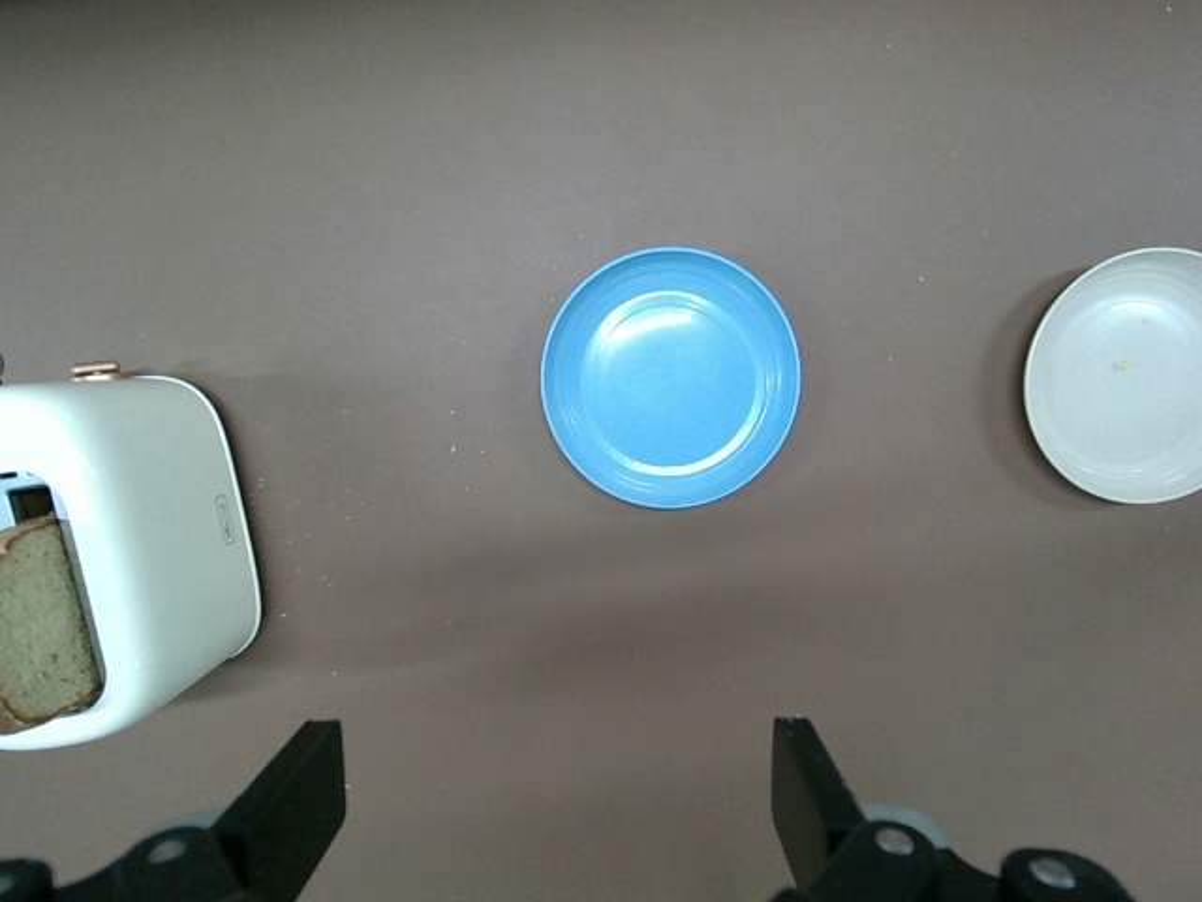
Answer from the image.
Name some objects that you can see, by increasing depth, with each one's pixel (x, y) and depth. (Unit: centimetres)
bread slice: [47, 653], 41.0 cm
white toaster: [139, 474], 45.8 cm
blue plate: [671, 378], 57.0 cm
white bowl: [1112, 384], 57.4 cm

